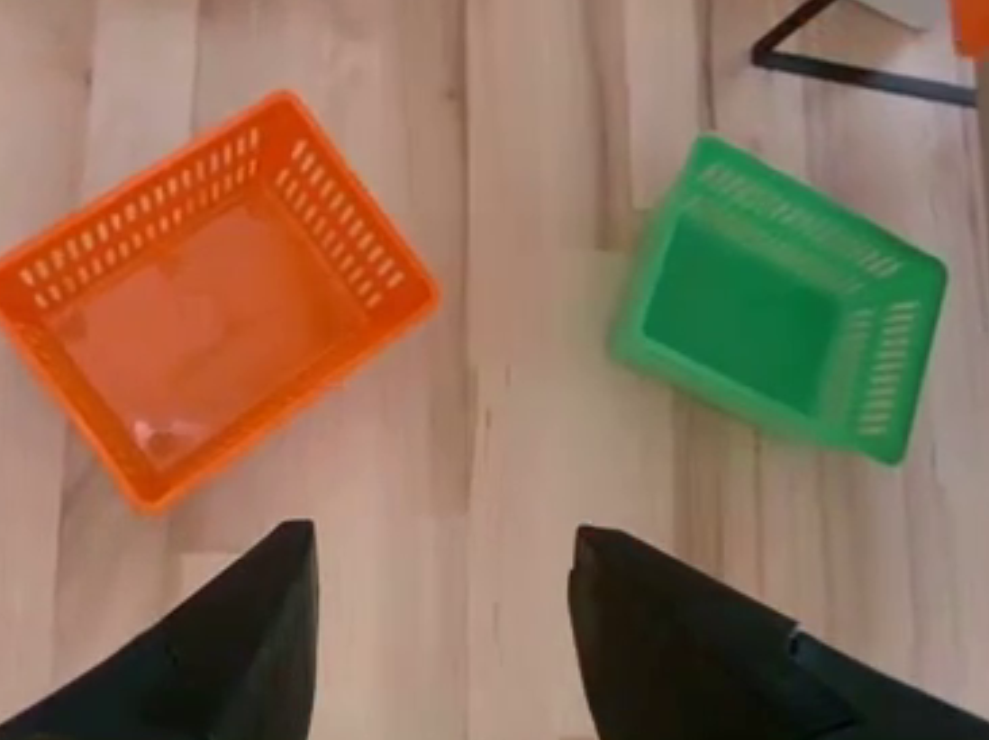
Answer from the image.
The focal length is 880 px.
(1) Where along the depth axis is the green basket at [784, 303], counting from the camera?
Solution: Depth: 47.6 centimeters.
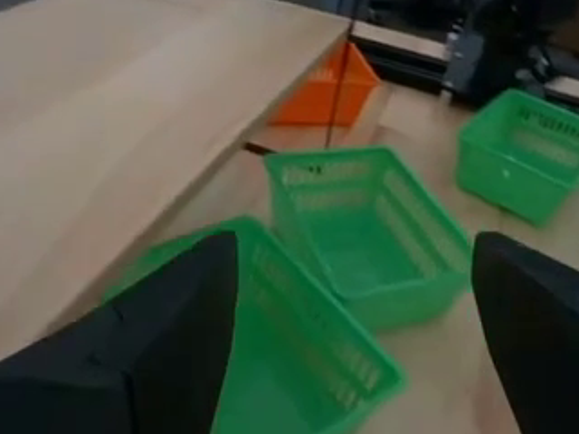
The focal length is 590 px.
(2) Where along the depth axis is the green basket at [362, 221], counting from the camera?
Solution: Depth: 50.0 centimeters.
